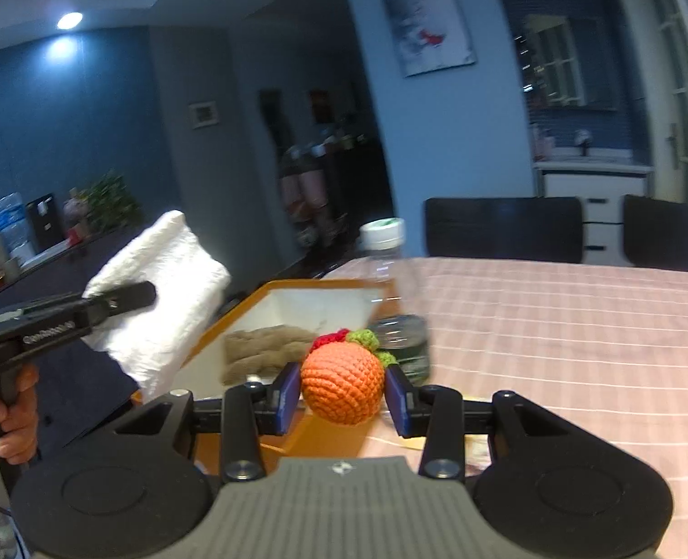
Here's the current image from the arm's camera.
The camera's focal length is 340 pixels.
How far is the spot at (223, 354) away from the spot at (537, 162)? Give it in cm. No need to be exact. Just the number.
193
What's the distance from my viewpoint to the pink checked table at (552, 329)? Give it in cm. No need to be exact. Just the number. Not visible? Then just say absent.
44
Based on this photo, what's the distance between the spot at (203, 220) and the spot at (242, 36)? Give it in cm. No need to be exact. Just the number.
170
Compute the depth of the orange crocheted fruit in camera coordinates. Give it in cm. No need to be exact. Just the number. Not visible? Then just say absent.
12
